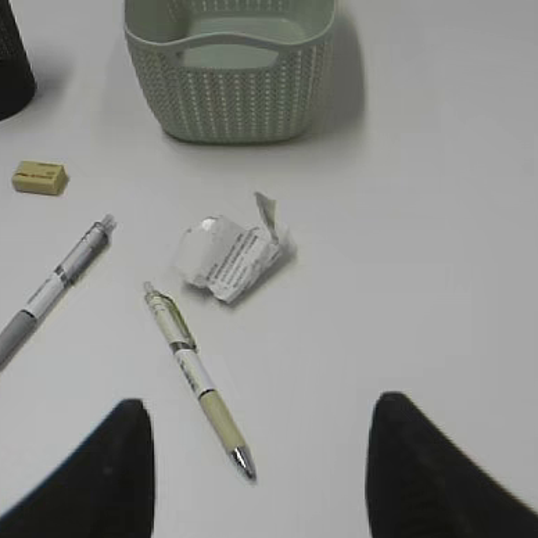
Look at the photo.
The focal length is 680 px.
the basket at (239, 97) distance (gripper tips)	396 mm
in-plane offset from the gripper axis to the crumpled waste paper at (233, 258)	14 mm to the left; 75 mm down
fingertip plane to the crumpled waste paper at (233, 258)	301 mm
